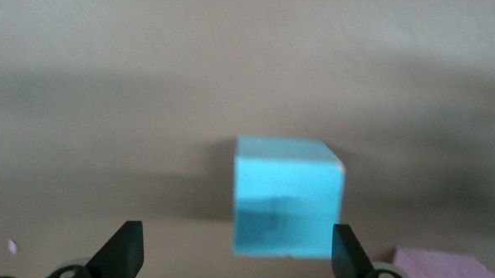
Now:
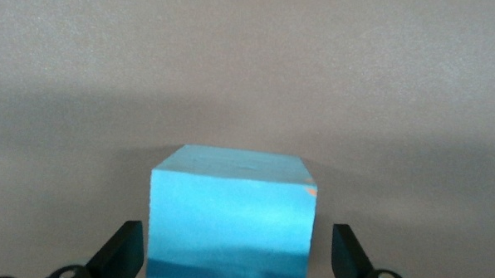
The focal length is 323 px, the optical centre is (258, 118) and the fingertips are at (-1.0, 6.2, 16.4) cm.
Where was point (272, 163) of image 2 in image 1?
[307, 149]
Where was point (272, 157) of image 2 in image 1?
[304, 145]
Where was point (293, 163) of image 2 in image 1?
[322, 148]
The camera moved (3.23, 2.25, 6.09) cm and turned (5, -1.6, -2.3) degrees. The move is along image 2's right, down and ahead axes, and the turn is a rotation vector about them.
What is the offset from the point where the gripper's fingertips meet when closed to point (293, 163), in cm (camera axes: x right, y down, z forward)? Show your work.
In image 1: (322, 148)
Lens distortion: small
Corrected for the turn = (322, 148) rotated by (-5, 1.6, 2.3) degrees = (330, 180)
Shift in x = 330 - 293 = 37 px
Pixels from centre = 330 - 258 = 72 px
Depth = (focal length * move right - pixels from centre * move ahead) / shift = (323 * 3.23 - 72 * 6.09) / 37 = (1043.29 - 438.48) / 37 = 604.81 / 37 = 16.3 cm
Right of the camera = (x - centre x) * depth / focal length = (293 - 258) * 16.3 / 323 = 1.8 cm
Down from the camera = (y - centre y) * depth / focal length = (163 - 118) * 16.3 / 323 = 2.3 cm
Offset = (right, down, depth) - fingertips = (1.8, 2.3, 16.3) - (-1.0, 6.2, 16.4) = (2.8, -3.9, -0.1) cm
If I closed now, would that point be between the fingertips? no
